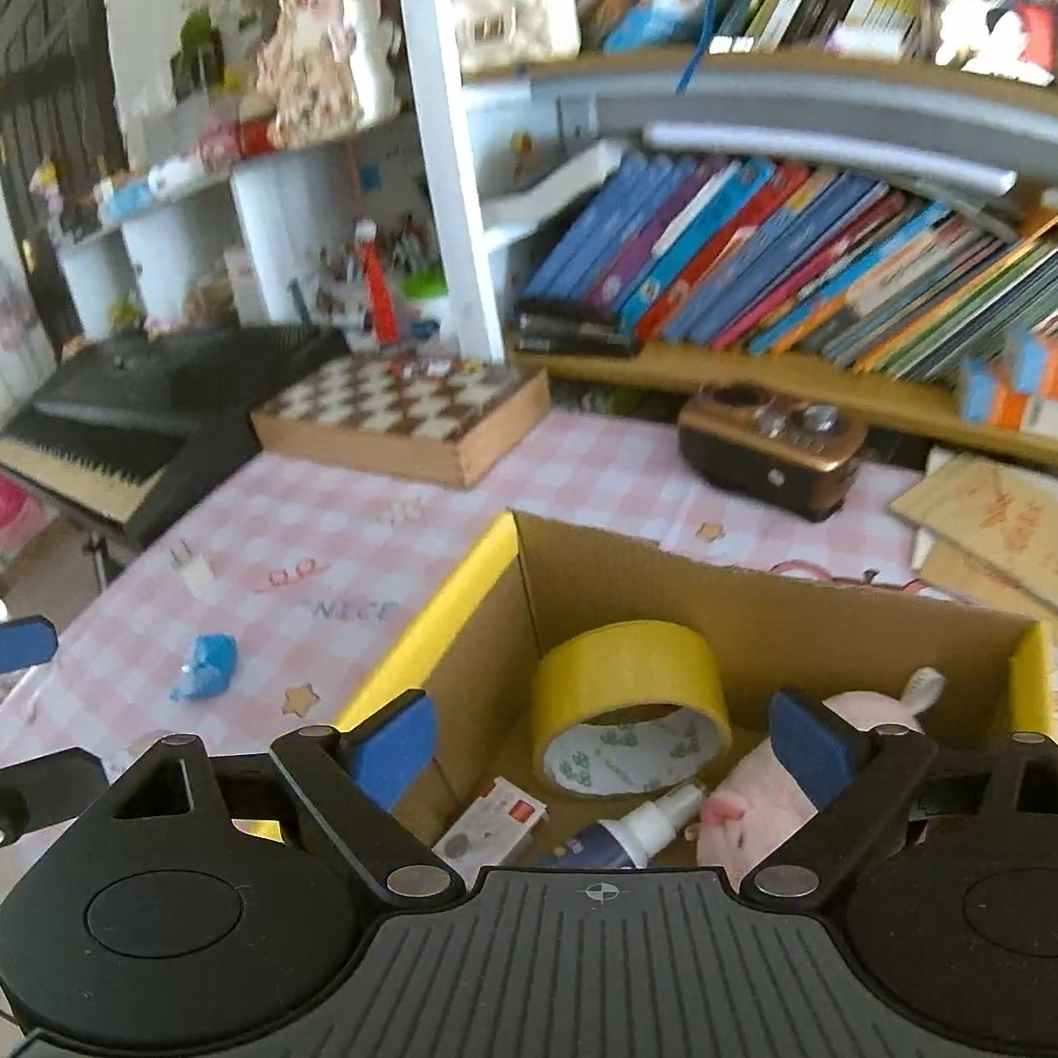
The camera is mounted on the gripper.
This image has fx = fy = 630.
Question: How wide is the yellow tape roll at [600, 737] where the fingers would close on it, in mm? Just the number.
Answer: 82

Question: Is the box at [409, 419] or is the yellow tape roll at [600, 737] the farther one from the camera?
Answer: box

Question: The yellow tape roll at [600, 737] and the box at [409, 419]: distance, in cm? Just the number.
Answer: 33.7

